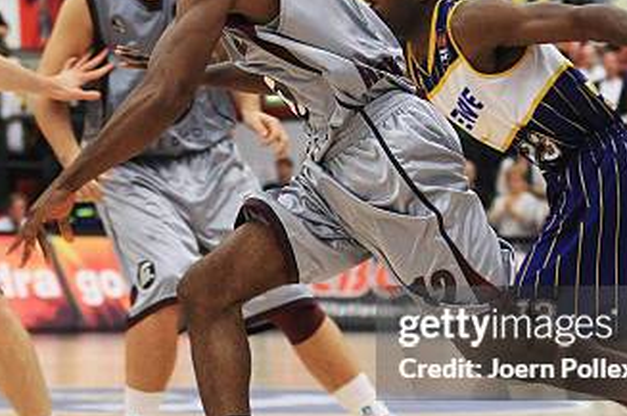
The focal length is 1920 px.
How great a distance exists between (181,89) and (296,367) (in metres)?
8.90

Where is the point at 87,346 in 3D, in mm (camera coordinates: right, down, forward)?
(-1838, 1122, 15538)

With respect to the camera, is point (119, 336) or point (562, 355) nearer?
point (562, 355)

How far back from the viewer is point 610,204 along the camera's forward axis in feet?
18.8

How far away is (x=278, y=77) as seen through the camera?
562 centimetres

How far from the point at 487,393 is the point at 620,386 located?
545 centimetres

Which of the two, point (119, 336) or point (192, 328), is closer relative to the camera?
point (192, 328)

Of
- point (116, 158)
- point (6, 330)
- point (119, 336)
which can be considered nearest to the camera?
point (116, 158)

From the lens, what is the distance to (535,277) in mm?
5715

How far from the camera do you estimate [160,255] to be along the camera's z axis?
23.4 feet

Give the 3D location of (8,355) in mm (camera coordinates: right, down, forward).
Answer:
(-1056, 512, 6621)

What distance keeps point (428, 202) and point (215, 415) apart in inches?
36.4

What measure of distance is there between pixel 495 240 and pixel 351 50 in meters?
0.74

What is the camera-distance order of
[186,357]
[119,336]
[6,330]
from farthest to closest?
[119,336] > [186,357] > [6,330]

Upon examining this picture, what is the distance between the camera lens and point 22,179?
19.2 m

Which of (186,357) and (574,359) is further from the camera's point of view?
(186,357)

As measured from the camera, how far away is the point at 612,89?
1881 cm

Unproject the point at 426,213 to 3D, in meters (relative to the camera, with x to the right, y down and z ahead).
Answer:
(0.33, 0.02, 5.59)

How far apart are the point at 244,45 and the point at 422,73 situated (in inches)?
25.5

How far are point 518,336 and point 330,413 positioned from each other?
4553 millimetres

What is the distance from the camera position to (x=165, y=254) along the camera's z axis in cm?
713

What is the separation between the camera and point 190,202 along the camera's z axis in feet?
24.2

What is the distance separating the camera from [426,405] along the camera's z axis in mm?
10717
